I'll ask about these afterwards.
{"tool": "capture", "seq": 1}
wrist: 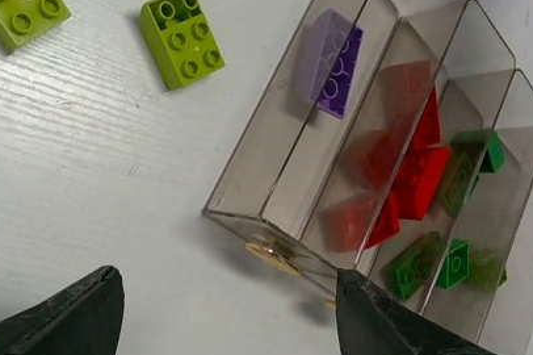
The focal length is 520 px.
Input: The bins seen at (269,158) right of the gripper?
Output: Yes
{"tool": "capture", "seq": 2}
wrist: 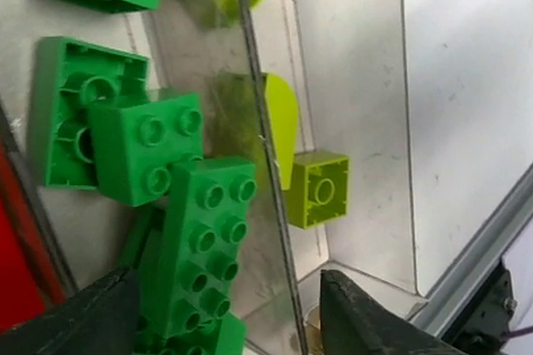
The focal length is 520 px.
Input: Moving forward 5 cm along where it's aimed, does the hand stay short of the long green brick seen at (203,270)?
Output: No
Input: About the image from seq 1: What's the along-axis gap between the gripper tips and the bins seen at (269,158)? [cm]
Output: About 13.9 cm
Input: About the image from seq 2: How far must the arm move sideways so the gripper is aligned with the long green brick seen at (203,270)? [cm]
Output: 0.9 cm left
